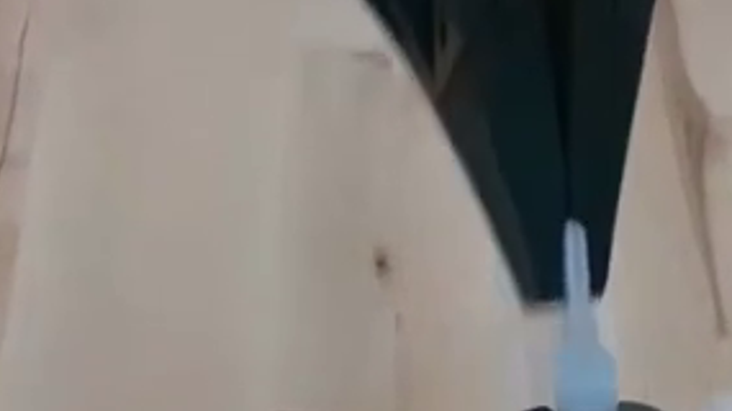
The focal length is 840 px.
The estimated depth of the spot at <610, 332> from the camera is 315 mm.
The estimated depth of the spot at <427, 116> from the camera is 353 mm.
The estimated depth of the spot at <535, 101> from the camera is 112 mm.
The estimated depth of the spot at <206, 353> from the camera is 302 mm.
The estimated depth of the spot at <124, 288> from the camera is 311 mm.
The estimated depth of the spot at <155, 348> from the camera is 301 mm.
